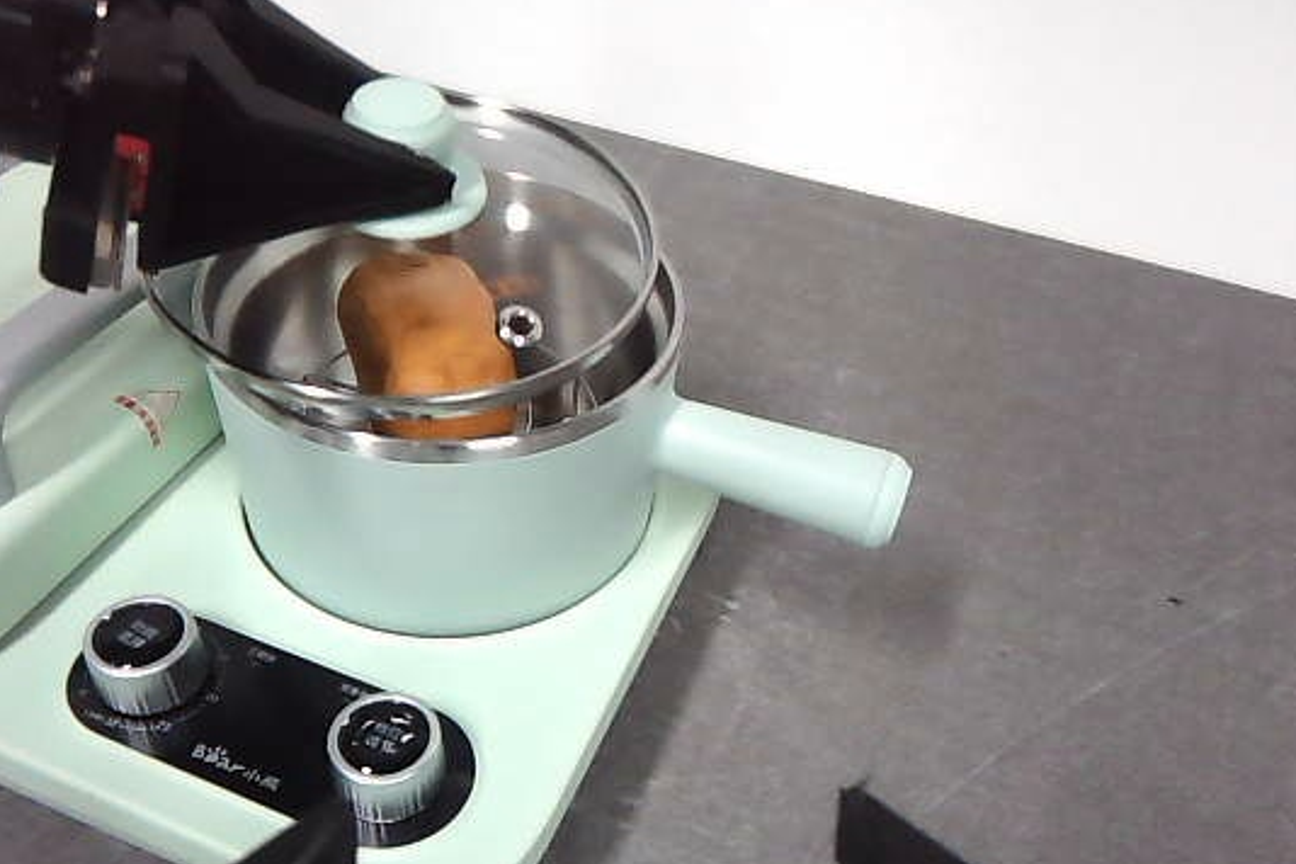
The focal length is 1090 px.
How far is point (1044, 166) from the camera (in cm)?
68.7
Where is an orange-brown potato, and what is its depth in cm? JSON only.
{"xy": [416, 314], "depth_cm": 35.4}
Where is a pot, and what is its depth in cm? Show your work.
Pixel: (406, 535)
Edge pixels: (266, 557), (683, 313)
Apparent size = sqrt((683 - 266)**2 + (557 - 313)**2) = 483 px
Real size ~ 16.6 cm
Depth = focal length * real size / apparent size = 1090 * 16.6 / 483 = 37.5 cm
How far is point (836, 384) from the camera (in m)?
0.585
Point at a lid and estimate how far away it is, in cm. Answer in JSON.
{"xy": [556, 241], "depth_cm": 39.3}
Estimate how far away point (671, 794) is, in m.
0.405
